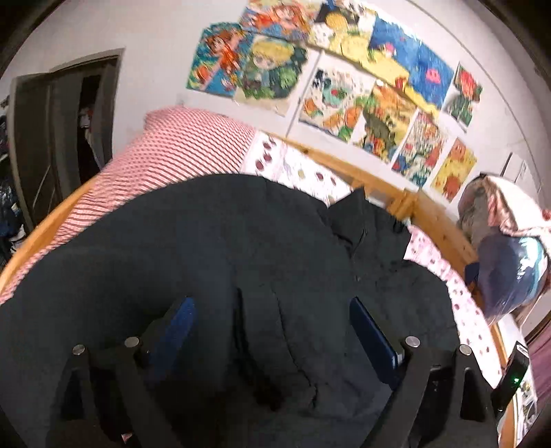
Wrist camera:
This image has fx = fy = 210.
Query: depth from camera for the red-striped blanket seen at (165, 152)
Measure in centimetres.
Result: 26.6 centimetres.
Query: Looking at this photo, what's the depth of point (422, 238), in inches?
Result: It's roughly 21.6 inches from the lens.
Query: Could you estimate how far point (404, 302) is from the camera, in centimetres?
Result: Point (404, 302) sits about 32.8 centimetres away.
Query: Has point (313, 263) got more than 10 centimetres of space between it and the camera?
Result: Yep
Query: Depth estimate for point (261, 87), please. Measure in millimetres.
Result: Maybe 741 millimetres.
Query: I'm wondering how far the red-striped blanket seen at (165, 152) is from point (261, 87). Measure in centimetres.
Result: approx 71.5 centimetres
